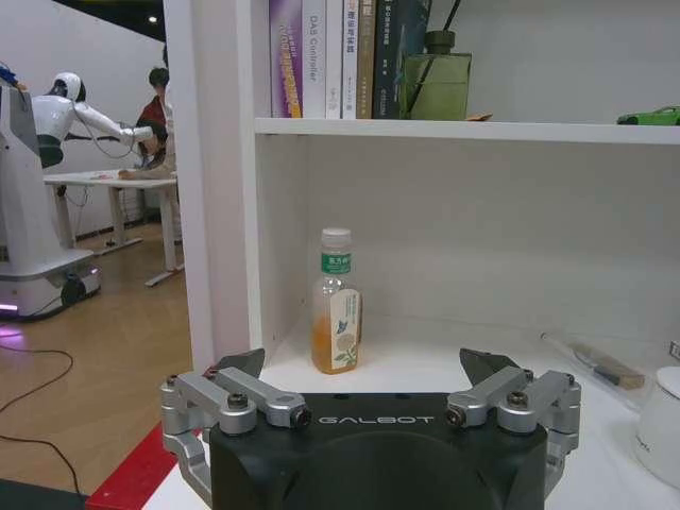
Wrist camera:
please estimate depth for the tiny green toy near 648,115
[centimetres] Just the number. 49.1
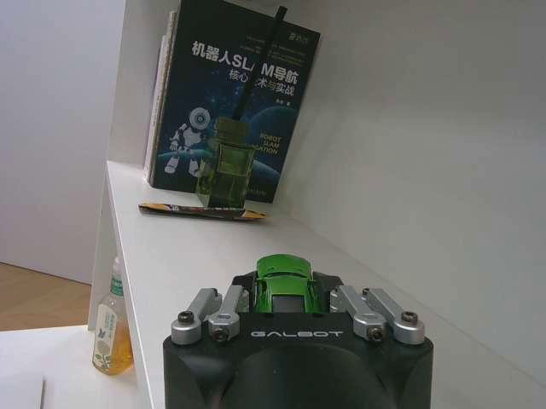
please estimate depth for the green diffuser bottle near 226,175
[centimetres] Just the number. 40.8
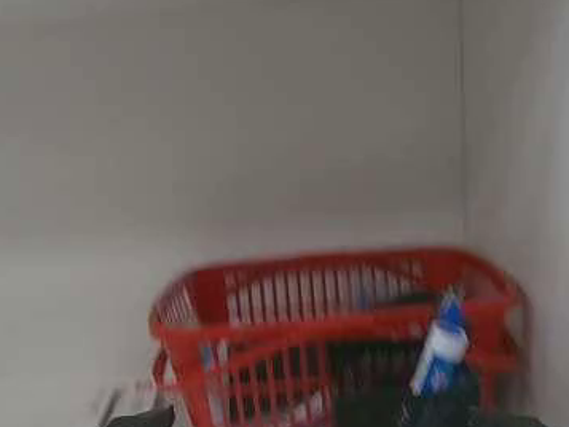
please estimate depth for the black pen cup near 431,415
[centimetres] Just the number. 28.9
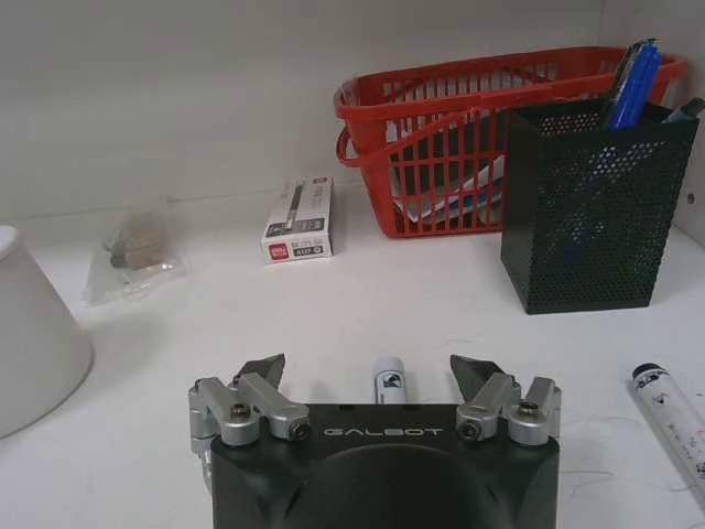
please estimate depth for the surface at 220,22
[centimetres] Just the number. 43.7
